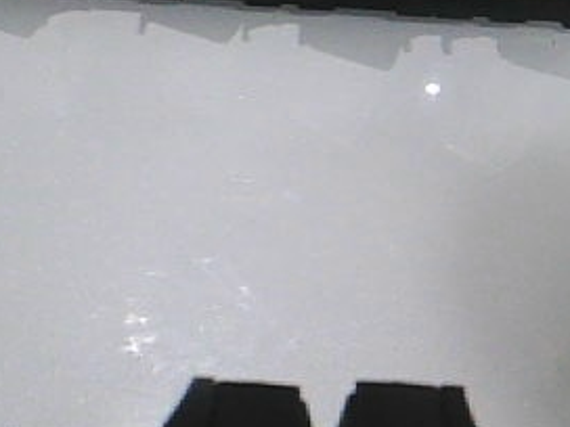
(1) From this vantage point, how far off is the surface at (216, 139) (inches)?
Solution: 21.9 inches.
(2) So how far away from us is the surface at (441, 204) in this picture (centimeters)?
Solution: 52.5 centimeters.
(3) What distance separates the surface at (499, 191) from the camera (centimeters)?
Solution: 53.3 centimeters.
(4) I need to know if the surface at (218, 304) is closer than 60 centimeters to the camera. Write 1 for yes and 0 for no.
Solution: 1
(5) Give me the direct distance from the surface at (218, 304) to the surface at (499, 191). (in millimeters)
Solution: 164 millimeters.
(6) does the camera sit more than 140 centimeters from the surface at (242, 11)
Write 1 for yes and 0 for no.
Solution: 0
